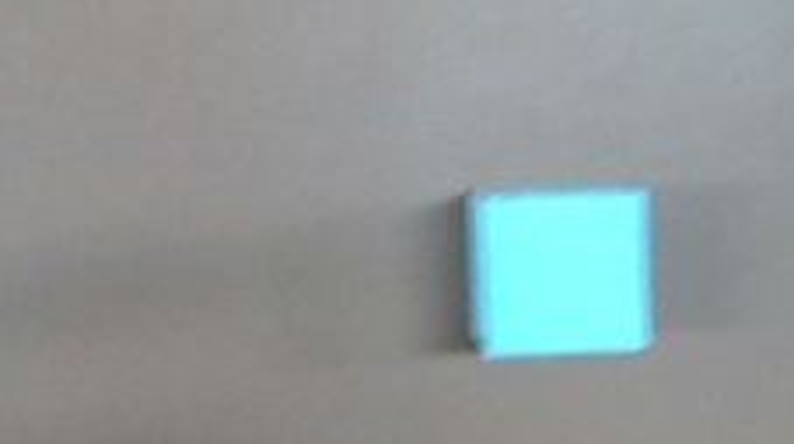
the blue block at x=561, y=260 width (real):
0.064 meters
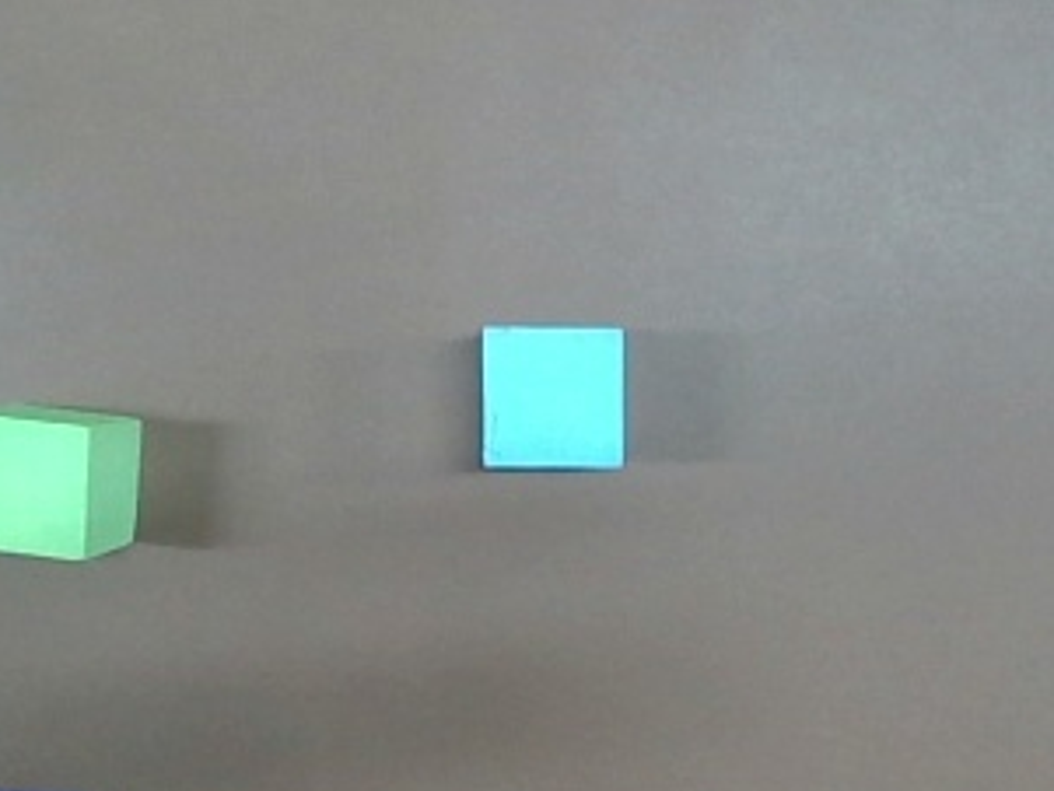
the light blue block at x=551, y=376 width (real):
0.058 meters
